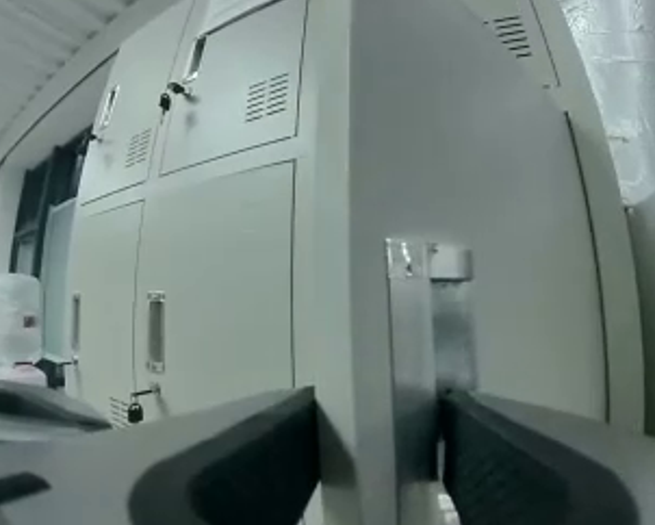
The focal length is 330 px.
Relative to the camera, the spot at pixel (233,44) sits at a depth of 18.5 inches.
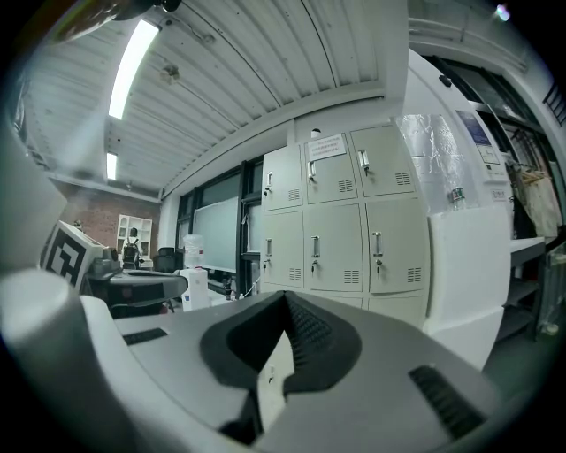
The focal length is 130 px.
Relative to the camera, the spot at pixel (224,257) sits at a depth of 88.9 inches.
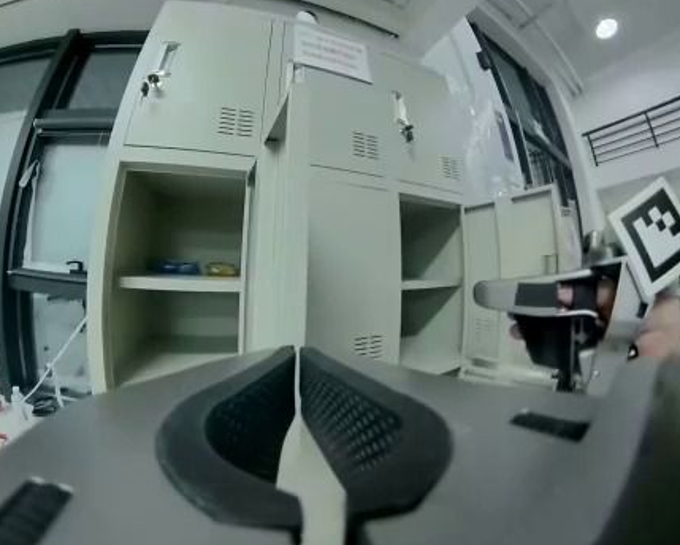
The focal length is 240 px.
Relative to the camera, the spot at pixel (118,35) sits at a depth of 25.9 inches.
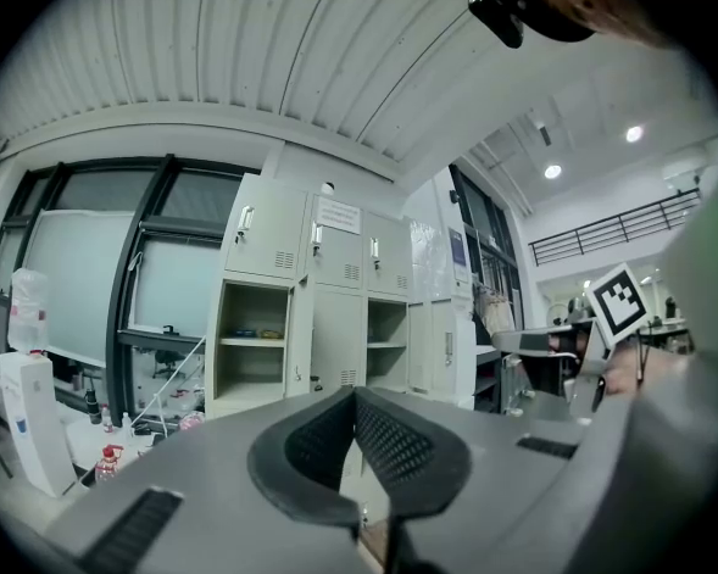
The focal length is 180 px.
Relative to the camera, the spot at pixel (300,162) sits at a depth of 54.2 inches.
